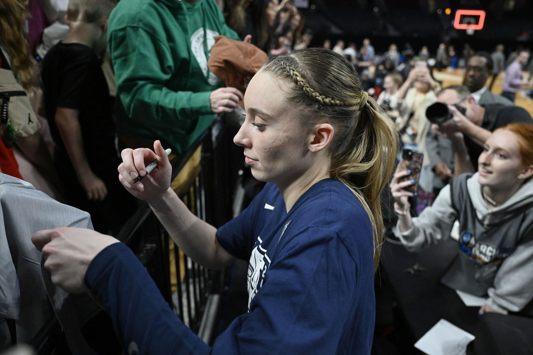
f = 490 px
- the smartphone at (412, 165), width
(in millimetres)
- 81 millimetres.
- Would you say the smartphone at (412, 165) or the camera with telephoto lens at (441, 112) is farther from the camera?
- The camera with telephoto lens.
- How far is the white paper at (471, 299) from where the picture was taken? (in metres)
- 1.84 metres.
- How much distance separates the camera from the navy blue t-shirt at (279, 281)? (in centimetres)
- 95 centimetres.
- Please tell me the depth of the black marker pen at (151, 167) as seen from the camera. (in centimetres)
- 112 centimetres.
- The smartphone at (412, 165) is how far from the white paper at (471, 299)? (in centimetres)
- 58 centimetres.
